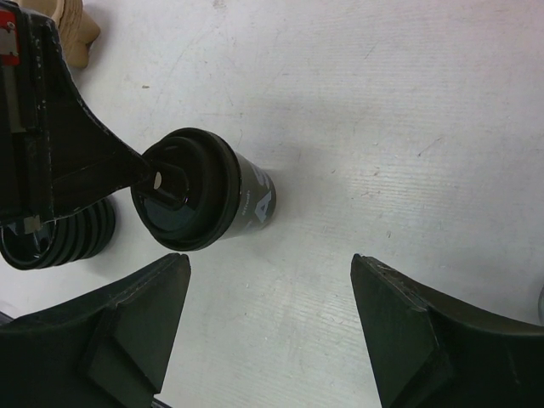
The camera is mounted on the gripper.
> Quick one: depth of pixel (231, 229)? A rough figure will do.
About 238 mm.
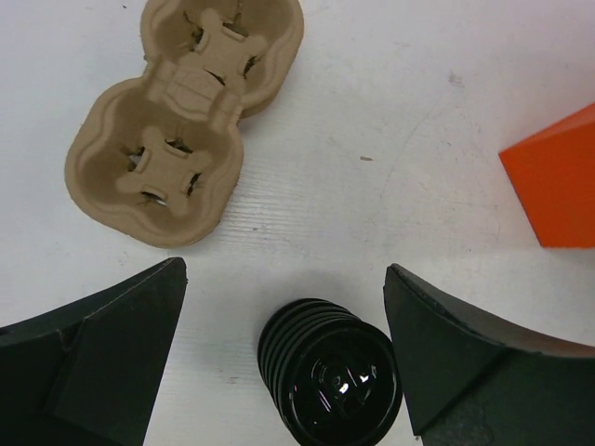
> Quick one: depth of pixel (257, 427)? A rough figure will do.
About 312 mm.
